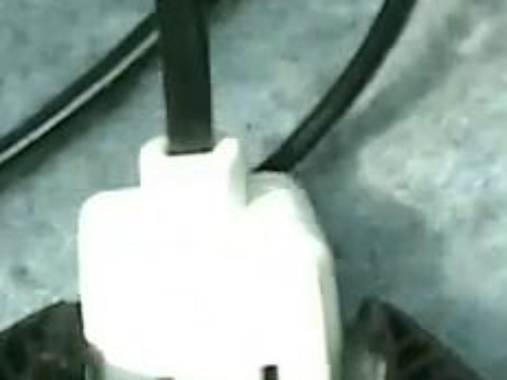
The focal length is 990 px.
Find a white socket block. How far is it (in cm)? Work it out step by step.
Pixel: (211, 319)
Opposite edges: (93, 367), (339, 339)
Apparent size = sqrt((339 - 93)^2 + (367 - 339)^2) = 248 px
Real size: about 2.9 cm
Depth = focal length * real size / apparent size = 990 * 2.9 / 248 = 11.6 cm
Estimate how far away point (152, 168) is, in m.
0.112
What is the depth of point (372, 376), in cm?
11.4
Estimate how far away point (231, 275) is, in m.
0.111
